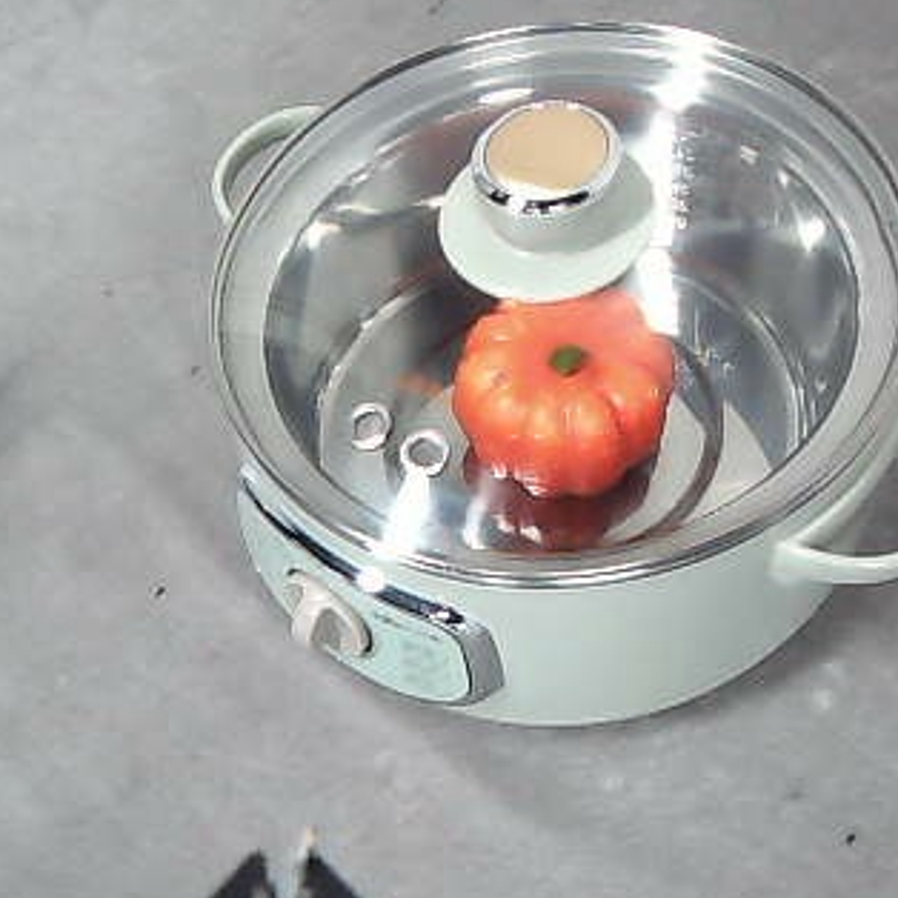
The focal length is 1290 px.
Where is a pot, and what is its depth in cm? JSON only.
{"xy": [602, 656], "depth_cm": 43.4}
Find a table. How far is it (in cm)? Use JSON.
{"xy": [58, 384], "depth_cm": 64.4}
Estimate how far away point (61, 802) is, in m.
0.545
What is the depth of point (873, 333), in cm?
42.1
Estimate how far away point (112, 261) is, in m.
0.673
